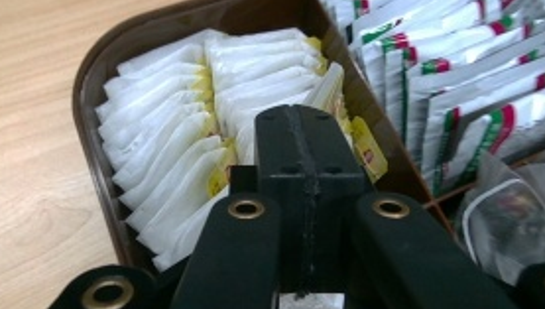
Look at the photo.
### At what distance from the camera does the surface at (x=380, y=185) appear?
21.7 cm or so.

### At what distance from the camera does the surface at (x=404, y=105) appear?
20.4 cm or so.

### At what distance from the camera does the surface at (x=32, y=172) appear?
22.5 cm or so.

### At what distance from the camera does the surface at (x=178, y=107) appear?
20.2 cm or so.

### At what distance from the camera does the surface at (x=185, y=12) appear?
20.1 cm or so.

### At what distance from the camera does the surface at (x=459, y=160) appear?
19.4 cm or so.

